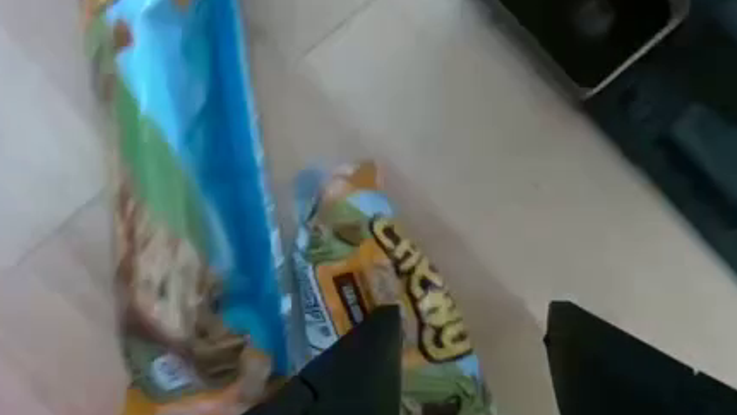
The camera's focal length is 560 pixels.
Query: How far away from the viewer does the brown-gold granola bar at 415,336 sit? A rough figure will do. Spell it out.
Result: Five inches
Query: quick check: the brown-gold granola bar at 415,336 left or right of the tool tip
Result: Left
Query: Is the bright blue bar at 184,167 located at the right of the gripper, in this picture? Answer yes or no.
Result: No
